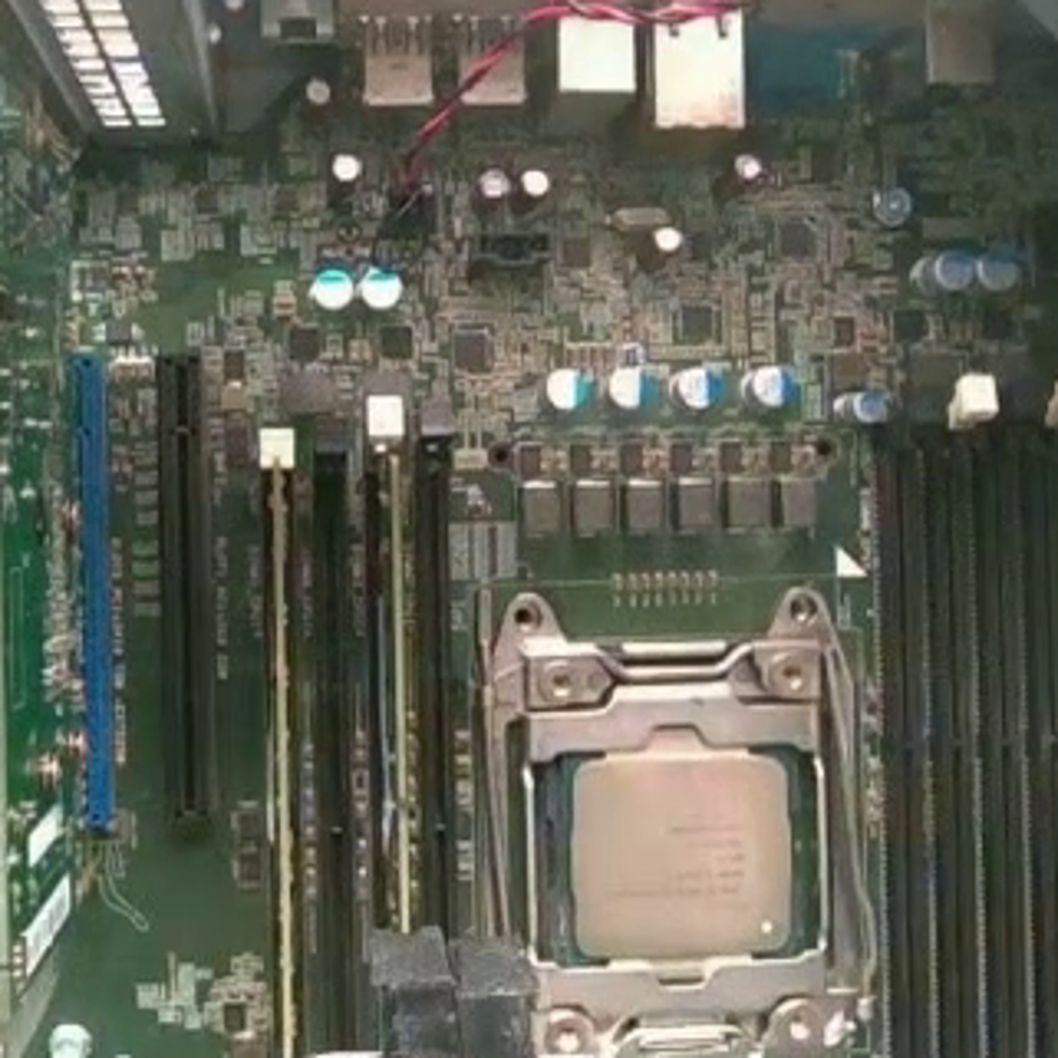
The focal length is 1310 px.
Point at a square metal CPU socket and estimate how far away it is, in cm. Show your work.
Position in the image: (680, 868)
Opposite edges: (571, 855), (792, 855)
Size in the image = 792 - 571 = 221 px
Physical size: about 4.4 cm
Depth = focal length * physical size / size in the image = 1310 * 4.4 / 221 = 26.1 cm
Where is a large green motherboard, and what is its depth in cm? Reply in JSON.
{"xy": [337, 449], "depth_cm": 24.3}
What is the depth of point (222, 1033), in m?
0.259
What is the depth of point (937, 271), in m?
0.259
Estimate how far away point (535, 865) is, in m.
0.257
